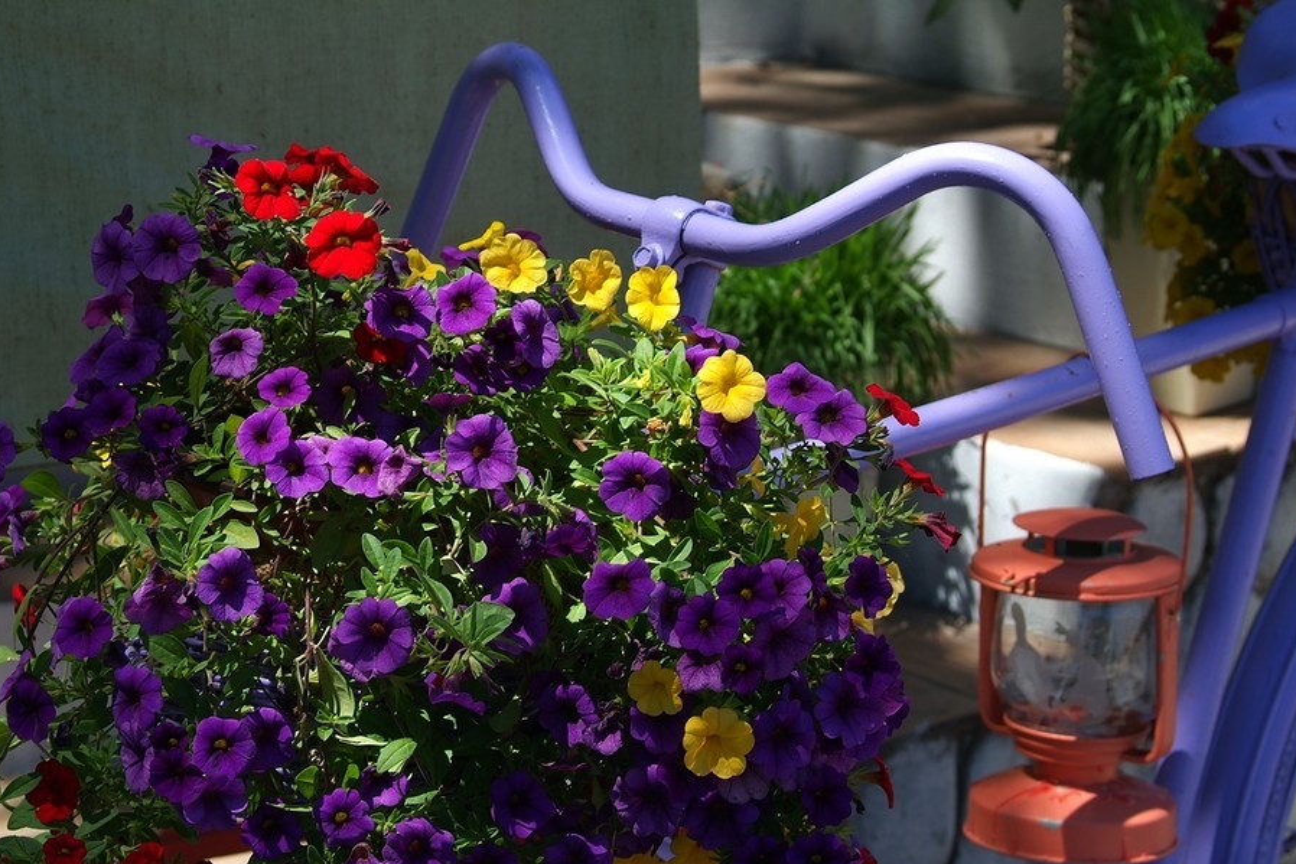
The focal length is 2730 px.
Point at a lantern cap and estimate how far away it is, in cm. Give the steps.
Location: (1078, 558)
Opposite edges: (974, 554), (1178, 561)
Apparent span = √((1178 − 974)² + (561 − 554)²) = 204 px
True span ≈ 14.7 cm
Distance = focal length × true span ÷ apparent span = 2730 × 14.7 ÷ 204 = 196.7 cm
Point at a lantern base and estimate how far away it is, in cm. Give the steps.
Location: (1071, 818)
Opposite edges: (969, 811), (1172, 827)
Apparent span = √((1172 − 969)² + (827 − 811)²) = 204 px
True span ≈ 15.0 cm
Distance = focal length × true span ÷ apparent span = 2730 × 15.0 ÷ 204 = 200.7 cm
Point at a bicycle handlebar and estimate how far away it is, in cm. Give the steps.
Location: (804, 227)
Opposite edges: (445, 120), (1124, 315)
Apparent span = √((1124 − 445)² + (315 − 120)²) = 706 px
True span ≈ 42.4 cm
Distance = focal length × true span ÷ apparent span = 2730 × 42.4 ÷ 706 = 164.0 cm
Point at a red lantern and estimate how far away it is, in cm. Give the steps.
Location: (1077, 688)
Opposite edges: (1074, 863), (1080, 511)
Apparent span = √((1080 − 1074)² + (863 − 511)²) = 352 px
True span ≈ 26.1 cm
Distance = focal length × true span ÷ apparent span = 2730 × 26.1 ÷ 352 = 202.4 cm
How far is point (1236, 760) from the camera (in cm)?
210.0
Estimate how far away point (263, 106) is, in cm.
235.3
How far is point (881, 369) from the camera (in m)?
2.972
